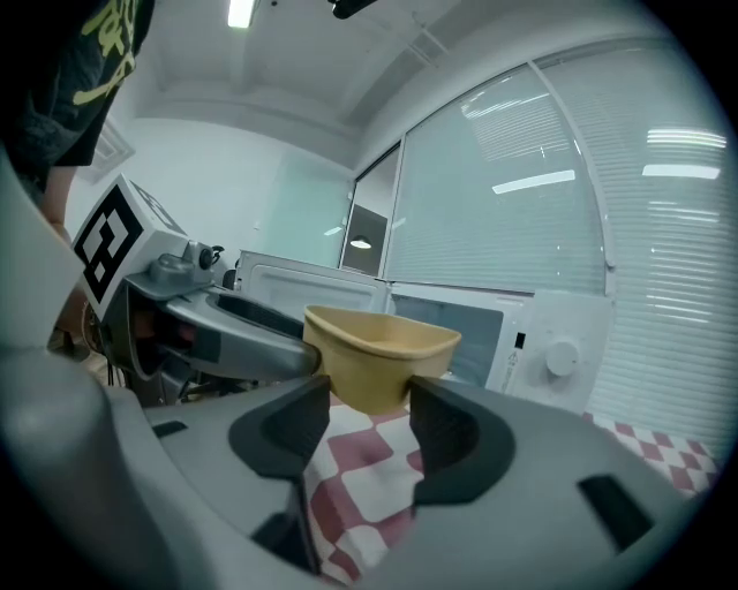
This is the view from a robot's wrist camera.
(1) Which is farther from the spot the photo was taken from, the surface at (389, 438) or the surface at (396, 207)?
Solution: Between the surface at (389, 438) and the surface at (396, 207), the object deeper in the scene is the surface at (396, 207).
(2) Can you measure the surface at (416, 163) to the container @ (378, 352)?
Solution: A string stretched from the surface at (416, 163) to the container @ (378, 352) would measure 132.6 cm.
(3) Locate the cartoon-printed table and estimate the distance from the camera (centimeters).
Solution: The camera can't see the cartoon-printed table from here.
